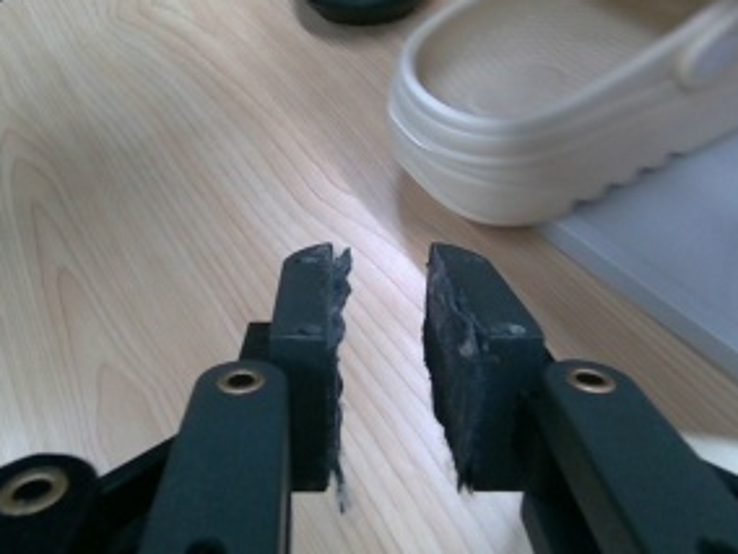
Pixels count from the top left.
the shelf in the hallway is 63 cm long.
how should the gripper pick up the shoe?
pinch the rim gently and lift
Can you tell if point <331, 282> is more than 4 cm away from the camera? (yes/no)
Yes
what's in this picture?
a black two-fingered gripper with worn pads is held open over a light wood-grain surface, with a cream clog resting partly on a pale grey flat object.
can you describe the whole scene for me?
an open black gripper with ragged inner pads reaches in from the bottom over a light wood-grain surface. at the upper right there's a cream clog sitting partly on a flat, pale grey object. part of something dark and rounded shows at the top edge.
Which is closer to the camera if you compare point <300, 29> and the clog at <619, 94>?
The clog at <619, 94>
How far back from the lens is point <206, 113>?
Approx. 29.8 cm
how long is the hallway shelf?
63 cm
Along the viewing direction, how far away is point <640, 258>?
Approx. 21.7 cm
